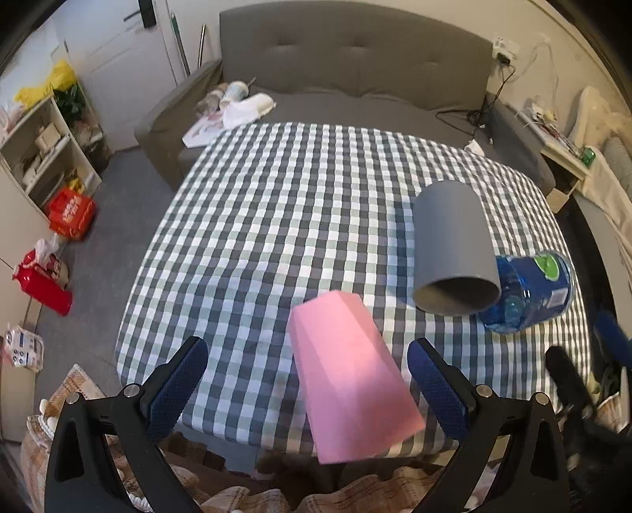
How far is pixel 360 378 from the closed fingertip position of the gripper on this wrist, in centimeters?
3.8

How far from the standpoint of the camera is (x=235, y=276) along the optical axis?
0.673 ft

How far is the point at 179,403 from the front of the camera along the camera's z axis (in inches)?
2.93

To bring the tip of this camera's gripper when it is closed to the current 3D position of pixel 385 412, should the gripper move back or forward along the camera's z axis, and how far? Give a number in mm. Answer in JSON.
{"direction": "back", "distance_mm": 28}

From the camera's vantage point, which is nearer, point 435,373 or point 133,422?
point 133,422

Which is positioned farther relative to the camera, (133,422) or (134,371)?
(134,371)

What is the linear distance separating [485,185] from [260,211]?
0.307 meters

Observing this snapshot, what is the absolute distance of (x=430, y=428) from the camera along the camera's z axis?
0.464 ft

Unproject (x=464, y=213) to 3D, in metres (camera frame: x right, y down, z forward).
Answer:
(0.119, -0.043, 0.153)

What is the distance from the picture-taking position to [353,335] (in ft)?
0.421

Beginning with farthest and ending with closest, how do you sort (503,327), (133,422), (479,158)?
(479,158)
(503,327)
(133,422)

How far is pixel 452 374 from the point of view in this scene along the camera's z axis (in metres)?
0.075

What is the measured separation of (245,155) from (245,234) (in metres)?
0.135

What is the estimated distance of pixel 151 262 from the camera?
0.215 meters

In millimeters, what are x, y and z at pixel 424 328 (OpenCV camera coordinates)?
(97, 48, 181)

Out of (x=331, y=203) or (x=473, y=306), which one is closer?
(x=473, y=306)

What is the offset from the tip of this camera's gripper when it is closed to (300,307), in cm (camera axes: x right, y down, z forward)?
(-0.4, -1.2, 1.6)

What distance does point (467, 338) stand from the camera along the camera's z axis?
17.4cm

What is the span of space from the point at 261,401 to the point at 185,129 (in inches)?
35.67

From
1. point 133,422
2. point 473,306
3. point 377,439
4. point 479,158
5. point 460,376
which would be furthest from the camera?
point 479,158

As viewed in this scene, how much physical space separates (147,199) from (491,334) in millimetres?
1333

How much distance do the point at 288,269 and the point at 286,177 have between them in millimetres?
120

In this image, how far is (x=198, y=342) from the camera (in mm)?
97

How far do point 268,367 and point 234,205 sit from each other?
16.8 centimetres

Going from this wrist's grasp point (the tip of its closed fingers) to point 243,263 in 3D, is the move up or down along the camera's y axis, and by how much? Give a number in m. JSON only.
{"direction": "up", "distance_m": 0.041}

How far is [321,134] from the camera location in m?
0.308

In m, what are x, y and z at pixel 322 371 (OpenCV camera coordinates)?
(0.008, 0.054, 0.122)
